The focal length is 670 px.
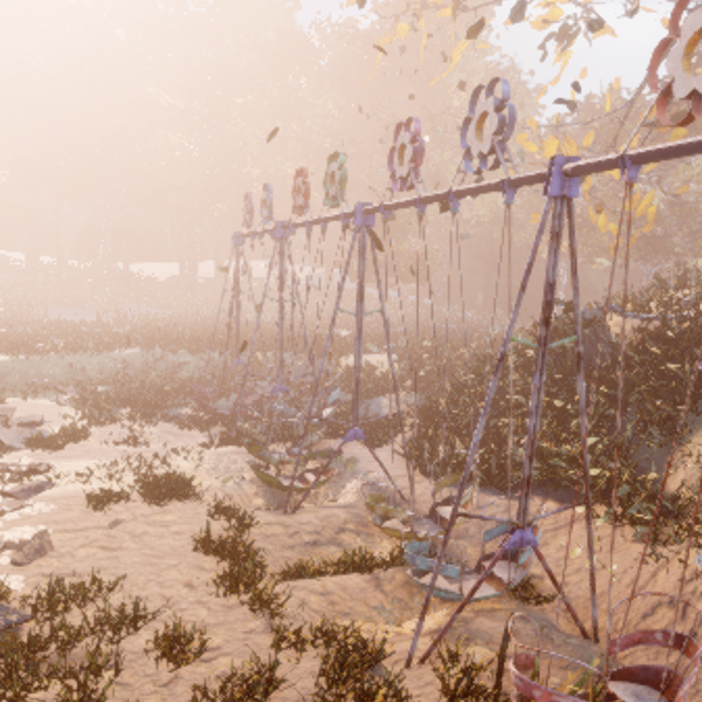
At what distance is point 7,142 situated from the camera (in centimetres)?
8388

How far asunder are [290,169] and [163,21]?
718 inches

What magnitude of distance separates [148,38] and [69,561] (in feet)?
231

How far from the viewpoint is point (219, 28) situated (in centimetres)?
7633

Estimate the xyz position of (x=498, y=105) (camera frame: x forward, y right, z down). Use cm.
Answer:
(929, 188, -301)

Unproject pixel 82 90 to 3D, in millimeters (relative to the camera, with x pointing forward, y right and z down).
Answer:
(67200, -25209, -23419)

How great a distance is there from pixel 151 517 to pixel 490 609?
22.9 ft

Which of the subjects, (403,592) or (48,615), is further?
(403,592)

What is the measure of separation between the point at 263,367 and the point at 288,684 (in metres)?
24.8

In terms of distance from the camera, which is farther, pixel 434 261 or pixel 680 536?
pixel 434 261

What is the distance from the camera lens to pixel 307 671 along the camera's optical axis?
7.92 m

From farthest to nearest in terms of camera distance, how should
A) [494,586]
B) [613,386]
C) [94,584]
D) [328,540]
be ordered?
[613,386]
[328,540]
[494,586]
[94,584]

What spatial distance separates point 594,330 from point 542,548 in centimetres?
667

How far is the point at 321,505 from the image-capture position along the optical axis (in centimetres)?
1577

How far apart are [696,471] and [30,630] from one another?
507 inches

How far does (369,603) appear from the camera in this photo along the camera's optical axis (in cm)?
1033

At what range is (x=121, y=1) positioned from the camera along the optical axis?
231 feet

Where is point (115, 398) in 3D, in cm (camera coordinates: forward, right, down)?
(2480, -882, 196)

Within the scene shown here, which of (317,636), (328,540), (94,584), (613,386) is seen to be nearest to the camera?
(317,636)

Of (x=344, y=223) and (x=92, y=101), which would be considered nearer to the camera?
(x=344, y=223)

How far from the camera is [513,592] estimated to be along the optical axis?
36.9 ft

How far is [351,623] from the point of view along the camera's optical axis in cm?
893

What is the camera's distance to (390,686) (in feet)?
23.3
